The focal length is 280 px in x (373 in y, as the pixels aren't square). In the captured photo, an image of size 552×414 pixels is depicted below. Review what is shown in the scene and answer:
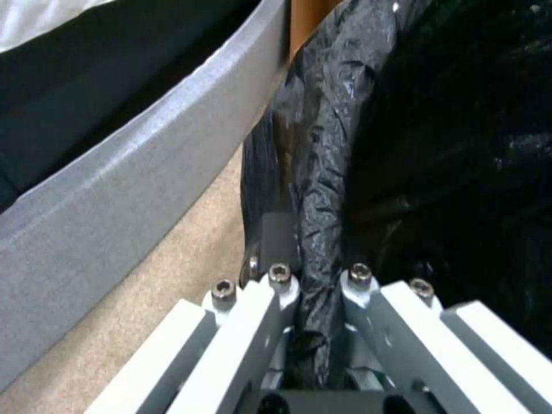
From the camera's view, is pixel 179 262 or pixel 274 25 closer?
pixel 179 262

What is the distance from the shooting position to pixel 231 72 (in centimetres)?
57.9

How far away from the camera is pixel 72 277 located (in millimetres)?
425

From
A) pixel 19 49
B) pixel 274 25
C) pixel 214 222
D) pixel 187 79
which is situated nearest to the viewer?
pixel 19 49

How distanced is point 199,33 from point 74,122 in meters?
0.26

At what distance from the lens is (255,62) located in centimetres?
66.6

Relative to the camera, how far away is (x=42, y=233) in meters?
0.37

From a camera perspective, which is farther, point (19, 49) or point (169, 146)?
point (169, 146)

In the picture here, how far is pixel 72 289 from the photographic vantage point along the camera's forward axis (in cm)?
43.2

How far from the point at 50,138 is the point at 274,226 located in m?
0.39

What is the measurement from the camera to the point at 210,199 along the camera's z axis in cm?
61.9

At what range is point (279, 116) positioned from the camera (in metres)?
0.15

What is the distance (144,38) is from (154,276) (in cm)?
30.6

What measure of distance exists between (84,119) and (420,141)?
424mm

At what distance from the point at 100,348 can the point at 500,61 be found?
1.822 ft

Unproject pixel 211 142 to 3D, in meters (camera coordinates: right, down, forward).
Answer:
(-0.132, -0.100, 0.582)

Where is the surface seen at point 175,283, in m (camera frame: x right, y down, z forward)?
(-0.183, 0.106, 0.512)

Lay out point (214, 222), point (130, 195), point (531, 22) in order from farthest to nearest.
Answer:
point (214, 222) > point (130, 195) > point (531, 22)

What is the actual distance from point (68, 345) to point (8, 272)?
0.14 metres

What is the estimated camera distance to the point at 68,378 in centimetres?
42.4

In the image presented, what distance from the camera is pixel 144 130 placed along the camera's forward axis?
44.9 centimetres

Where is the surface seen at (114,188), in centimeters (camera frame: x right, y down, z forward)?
(-24.7, -2.1, 42.8)

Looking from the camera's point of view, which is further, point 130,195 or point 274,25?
point 274,25
